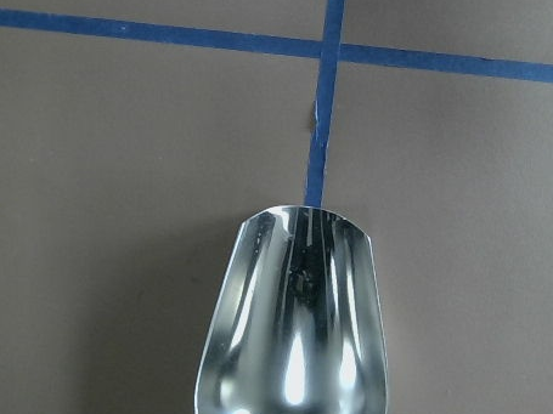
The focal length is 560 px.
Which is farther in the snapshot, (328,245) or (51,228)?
(51,228)

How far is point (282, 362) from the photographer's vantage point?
292 mm

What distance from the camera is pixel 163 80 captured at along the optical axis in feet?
1.059

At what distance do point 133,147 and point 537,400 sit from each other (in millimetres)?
271

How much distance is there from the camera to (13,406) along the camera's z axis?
32.7cm

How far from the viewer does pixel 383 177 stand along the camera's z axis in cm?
31.7

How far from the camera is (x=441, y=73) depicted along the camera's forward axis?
1.032 feet

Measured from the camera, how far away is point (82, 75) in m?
0.325

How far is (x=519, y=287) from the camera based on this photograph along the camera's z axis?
0.312m

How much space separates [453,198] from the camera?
314mm

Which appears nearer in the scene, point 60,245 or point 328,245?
point 328,245

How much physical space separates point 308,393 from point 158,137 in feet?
0.537

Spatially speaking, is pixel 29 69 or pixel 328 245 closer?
pixel 328 245

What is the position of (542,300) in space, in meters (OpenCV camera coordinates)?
(0.150, 0.053, 0.312)

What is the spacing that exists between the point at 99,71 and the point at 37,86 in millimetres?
37

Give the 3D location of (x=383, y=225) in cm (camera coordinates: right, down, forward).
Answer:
(6.1, 1.0, 31.7)

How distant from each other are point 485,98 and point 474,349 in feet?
0.463

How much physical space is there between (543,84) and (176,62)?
0.207 metres

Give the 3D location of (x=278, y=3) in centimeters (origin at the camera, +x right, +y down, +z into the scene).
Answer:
(0.1, -11.5, 31.9)

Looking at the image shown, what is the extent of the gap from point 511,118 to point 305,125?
115 millimetres

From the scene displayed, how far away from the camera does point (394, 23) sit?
1.037ft
